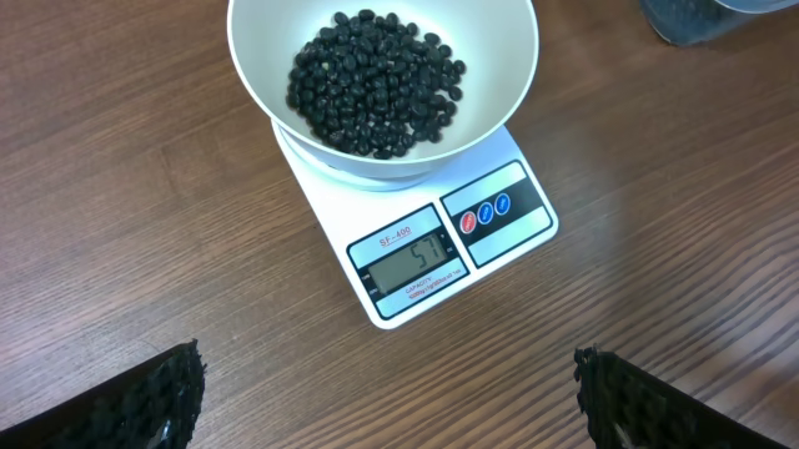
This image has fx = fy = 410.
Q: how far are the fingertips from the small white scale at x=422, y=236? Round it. 18 cm
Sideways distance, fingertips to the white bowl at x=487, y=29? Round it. right: 6 cm
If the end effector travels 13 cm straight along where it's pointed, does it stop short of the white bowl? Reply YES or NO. YES
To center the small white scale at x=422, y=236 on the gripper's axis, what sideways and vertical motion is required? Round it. right: 1 cm and down: 6 cm
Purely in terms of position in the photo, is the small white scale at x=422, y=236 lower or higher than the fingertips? higher
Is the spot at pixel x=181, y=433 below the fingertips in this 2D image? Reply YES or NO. YES
